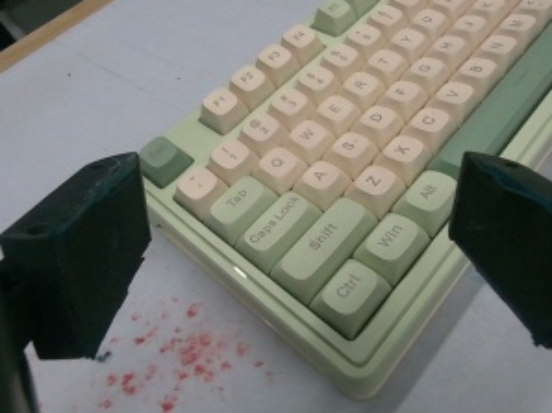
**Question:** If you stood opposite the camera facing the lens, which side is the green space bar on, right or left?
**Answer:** left

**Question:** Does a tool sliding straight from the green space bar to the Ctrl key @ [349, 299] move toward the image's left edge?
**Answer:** yes

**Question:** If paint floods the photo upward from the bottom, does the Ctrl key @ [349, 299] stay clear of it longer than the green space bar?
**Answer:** no

